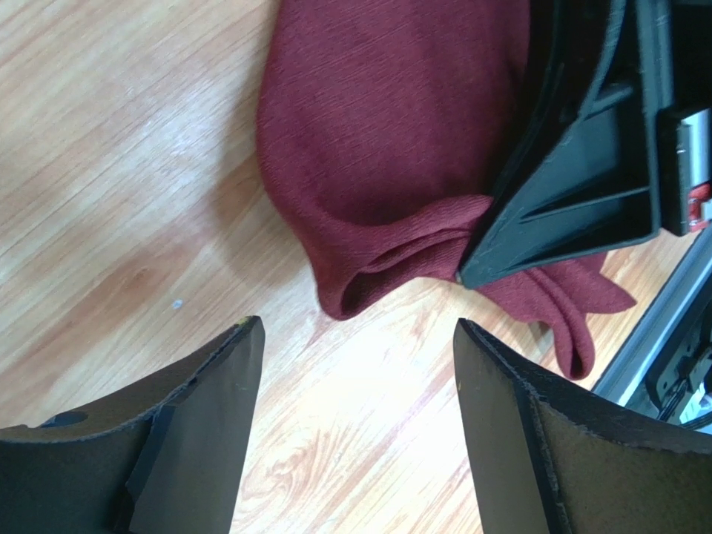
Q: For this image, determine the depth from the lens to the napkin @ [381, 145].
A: Roughly 197 millimeters.
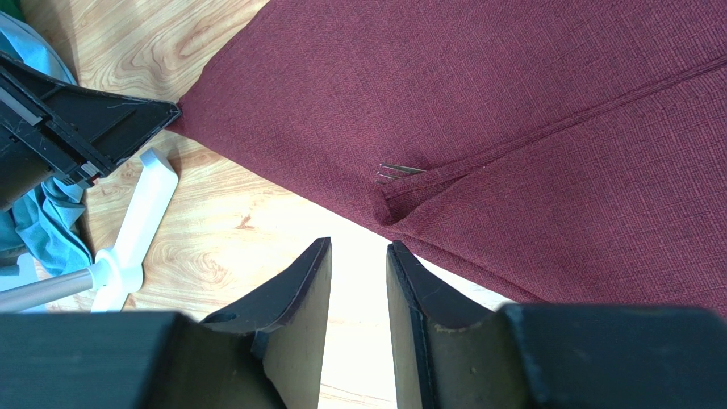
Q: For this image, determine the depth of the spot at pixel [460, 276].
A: Roughly 212 millimeters.
